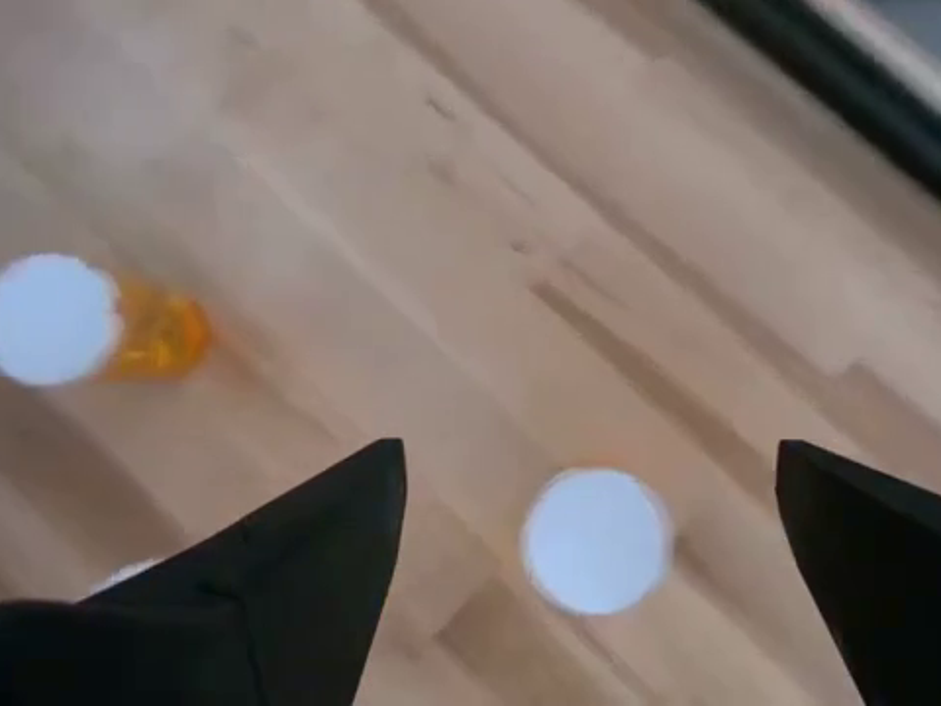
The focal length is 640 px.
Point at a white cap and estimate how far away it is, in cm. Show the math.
Pixel: (48, 320)
Opposite edges: (49, 253), (49, 385)
Apparent span = 385 − 253 = 132 px
Actual span ≈ 4.5 cm
Distance = focal length × actual span ÷ apparent span = 640 × 4.5 ÷ 132 = 21.8 cm
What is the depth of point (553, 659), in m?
0.260
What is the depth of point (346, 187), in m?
0.277
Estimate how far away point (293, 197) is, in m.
0.279
